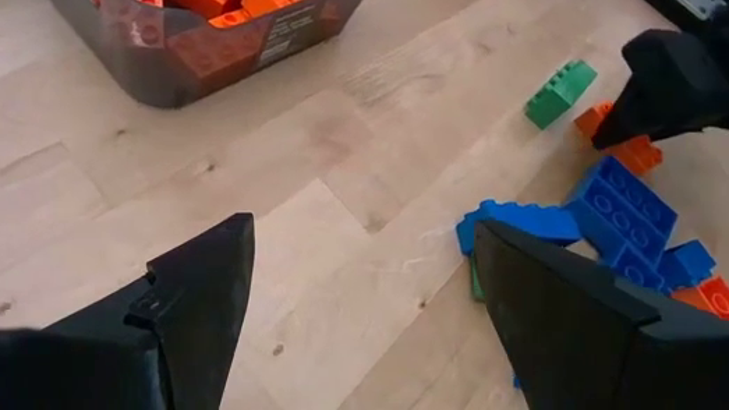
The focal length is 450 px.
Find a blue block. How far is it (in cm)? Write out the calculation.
Location: (687, 262)
Opposite edges: (663, 276), (708, 254)
Apparent size = sqrt((708 - 663)^2 + (276 - 254)^2) = 50 px
True size: about 3.4 cm
Depth = focal length * true size / apparent size = 450 * 3.4 / 50 = 30.6 cm
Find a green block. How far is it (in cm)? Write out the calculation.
Location: (570, 81)
Opposite edges: (532, 121), (587, 66)
Apparent size = sqrt((587 - 532)^2 + (121 - 66)^2) = 78 px
True size: about 6.5 cm
Depth = focal length * true size / apparent size = 450 * 6.5 / 78 = 37.5 cm
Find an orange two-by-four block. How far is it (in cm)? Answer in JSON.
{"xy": [639, 154], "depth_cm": 35.2}
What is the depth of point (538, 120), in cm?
36.0
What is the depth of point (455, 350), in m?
0.244
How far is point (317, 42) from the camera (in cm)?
32.3
